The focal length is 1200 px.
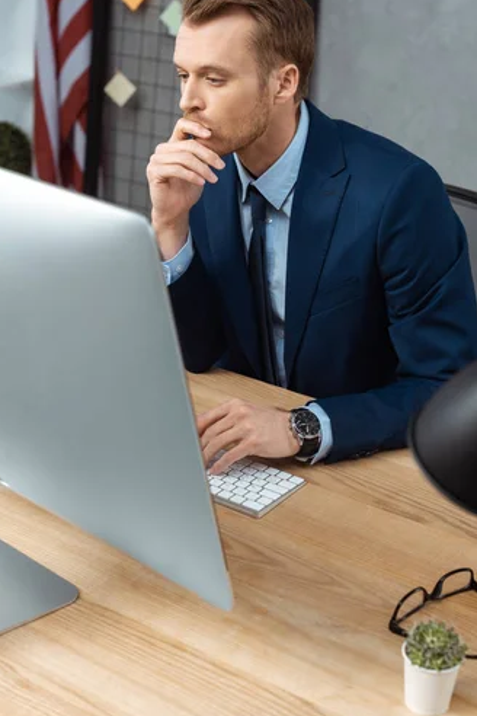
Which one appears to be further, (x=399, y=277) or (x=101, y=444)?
(x=399, y=277)

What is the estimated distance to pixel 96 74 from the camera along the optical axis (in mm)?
4082

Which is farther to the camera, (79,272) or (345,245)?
(345,245)

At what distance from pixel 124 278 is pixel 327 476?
0.64 meters

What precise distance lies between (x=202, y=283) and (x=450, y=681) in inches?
37.0

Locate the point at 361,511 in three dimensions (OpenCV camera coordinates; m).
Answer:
(0.15, 0.19, 1.46)

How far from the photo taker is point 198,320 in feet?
6.18

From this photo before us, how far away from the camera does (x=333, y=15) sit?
3.58 meters

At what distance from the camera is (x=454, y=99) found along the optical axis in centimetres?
345

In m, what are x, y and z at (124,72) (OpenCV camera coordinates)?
(-0.39, -0.97, 4.06)

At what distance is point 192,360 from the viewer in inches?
72.2

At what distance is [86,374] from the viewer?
1.06 meters

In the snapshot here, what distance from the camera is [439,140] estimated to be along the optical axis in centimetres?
352

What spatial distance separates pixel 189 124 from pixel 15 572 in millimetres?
843

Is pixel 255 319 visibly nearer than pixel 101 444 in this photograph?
No

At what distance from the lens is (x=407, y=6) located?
11.3ft

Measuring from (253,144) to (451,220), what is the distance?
1.12 feet

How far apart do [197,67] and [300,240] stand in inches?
12.5

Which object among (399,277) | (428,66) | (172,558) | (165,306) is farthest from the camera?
(428,66)

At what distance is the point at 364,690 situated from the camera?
1.15 m

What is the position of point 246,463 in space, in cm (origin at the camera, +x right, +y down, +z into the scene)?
(1, 14, 156)

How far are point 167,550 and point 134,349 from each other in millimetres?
230

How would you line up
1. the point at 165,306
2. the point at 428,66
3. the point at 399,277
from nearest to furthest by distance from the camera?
the point at 165,306 < the point at 399,277 < the point at 428,66
